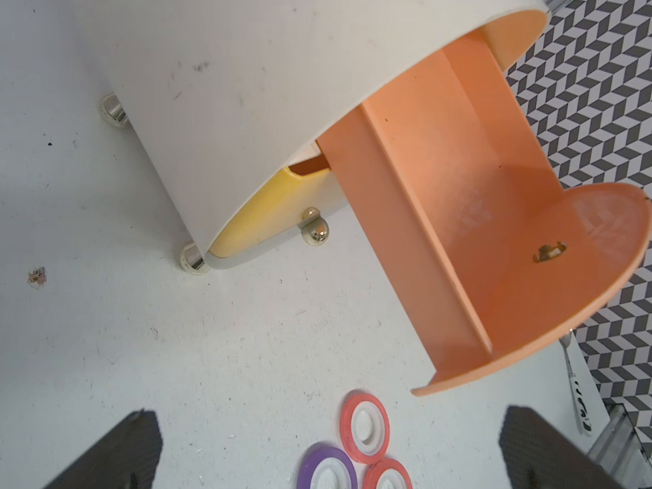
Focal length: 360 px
<question>How far are you from the purple tape roll seen at column 322, row 458? Measure from the fingertips.</question>
<answer>24.1 cm</answer>
